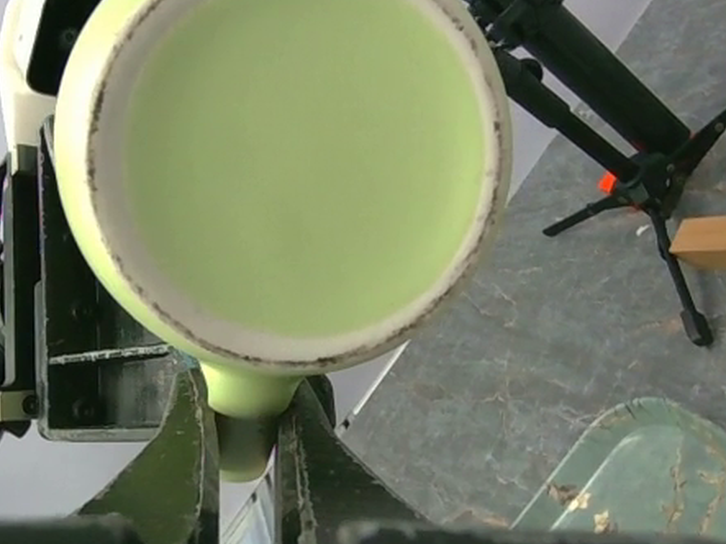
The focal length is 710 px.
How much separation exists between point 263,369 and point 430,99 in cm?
4.1

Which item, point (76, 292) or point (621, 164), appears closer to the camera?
point (76, 292)

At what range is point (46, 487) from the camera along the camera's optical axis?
742 mm

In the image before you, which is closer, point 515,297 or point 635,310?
point 635,310

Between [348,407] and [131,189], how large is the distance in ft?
2.428

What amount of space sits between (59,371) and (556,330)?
0.434 meters

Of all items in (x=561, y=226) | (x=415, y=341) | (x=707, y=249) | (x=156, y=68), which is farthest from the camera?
(x=415, y=341)

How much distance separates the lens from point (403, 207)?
93mm

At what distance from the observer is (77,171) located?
8.4 centimetres

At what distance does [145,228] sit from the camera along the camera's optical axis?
86 mm

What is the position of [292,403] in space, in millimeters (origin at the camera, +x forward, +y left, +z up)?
(121, 12, -23)

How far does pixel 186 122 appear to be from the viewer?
0.085m

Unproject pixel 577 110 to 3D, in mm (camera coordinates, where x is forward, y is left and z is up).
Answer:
(695, -194, 148)

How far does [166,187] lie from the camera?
0.086 m

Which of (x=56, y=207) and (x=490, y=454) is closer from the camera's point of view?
(x=56, y=207)

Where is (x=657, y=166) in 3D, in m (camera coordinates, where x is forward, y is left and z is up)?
(0.511, -0.195, 0.070)

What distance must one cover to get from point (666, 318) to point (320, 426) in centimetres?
42.7

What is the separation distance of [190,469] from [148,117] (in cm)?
4.5

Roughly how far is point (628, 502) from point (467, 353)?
22.9 centimetres

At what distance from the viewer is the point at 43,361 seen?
7.90 inches

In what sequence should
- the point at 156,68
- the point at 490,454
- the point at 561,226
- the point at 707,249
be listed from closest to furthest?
the point at 156,68, the point at 707,249, the point at 490,454, the point at 561,226

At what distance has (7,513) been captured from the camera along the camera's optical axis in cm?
73.5

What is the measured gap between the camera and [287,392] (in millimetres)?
114
